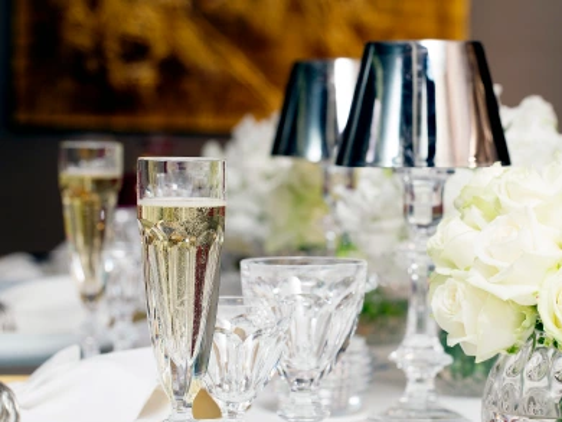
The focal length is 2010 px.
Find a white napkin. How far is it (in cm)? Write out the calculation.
Position in the image: (91, 391)
Edge pixels: (18, 398), (159, 386)
Span in pixels = √((159 − 18)² + (398 − 386)²) = 142 px
Actual span ≈ 10.0 cm
Distance from the camera = focal length × actual span ÷ span in pixels = 2010 × 10.0 ÷ 142 = 141.5 cm
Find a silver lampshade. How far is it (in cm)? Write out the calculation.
Position in the image: (424, 108)
Edge pixels: (350, 113), (497, 104)
Span in pixels = √((497 − 350)² + (113 − 104)²) = 147 px
Actual span ≈ 11.1 cm
Distance from the camera = focal length × actual span ÷ span in pixels = 2010 × 11.1 ÷ 147 = 151.8 cm
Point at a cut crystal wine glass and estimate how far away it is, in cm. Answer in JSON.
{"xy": [180, 290], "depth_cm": 125.0}
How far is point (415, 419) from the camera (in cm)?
150.6
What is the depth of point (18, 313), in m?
1.950
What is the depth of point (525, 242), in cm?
124.9
